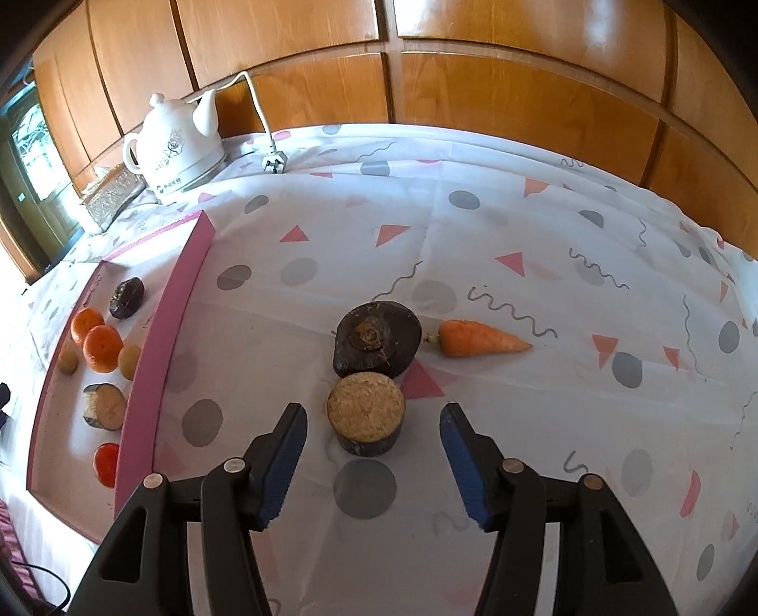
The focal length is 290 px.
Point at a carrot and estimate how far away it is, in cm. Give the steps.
Position in the image: (479, 339)
Edge pixels: (478, 322), (478, 355)
Apparent size = 355 − 322 = 33 px
Actual size ≈ 1.9 cm
Depth = focal length × actual size ÷ apparent size = 290 × 1.9 ÷ 33 = 16.7 cm
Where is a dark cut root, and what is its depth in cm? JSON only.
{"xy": [376, 339], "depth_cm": 14.6}
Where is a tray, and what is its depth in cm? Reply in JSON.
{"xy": [160, 331], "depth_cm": 16.5}
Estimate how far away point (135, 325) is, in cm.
20.0
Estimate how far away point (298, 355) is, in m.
0.172
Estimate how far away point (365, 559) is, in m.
0.104
